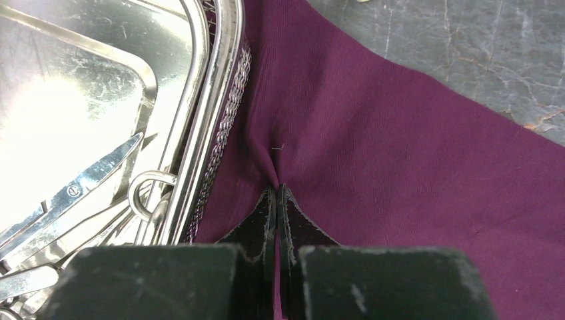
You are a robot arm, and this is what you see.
> Report the depth difference of point 482,240 with respect to point 238,94. Tell me briefly.
Something like 2.5 centimeters.
> How far does point 76,130 lie from the point of view of this shot? Tell me briefly.
14.2 centimeters.
> Let me know the depth of point 307,223. Tell me briefly.
The camera is 9.6 centimeters from point 307,223.
> What depth would a depth sensor at the camera report for point 369,69? Tell me briefly.
Looks like 14.3 centimeters.
> Where along the depth axis is point 480,256, counting from the camera? Tell me briefly.
Maybe 15.7 centimeters.
> How far does point 446,125 lie from the point of view of this shot? Tell me briefly.
14.6 centimeters or so.
> need distance point 480,256 to point 76,130
Tell me briefly.
~22.2 centimeters
